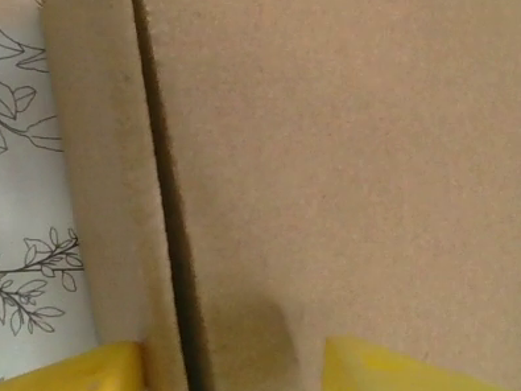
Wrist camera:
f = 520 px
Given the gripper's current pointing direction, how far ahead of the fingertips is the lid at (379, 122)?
3.6 centimeters.
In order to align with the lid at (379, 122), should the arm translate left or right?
Right.
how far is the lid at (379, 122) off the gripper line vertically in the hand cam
3.4 centimeters up.
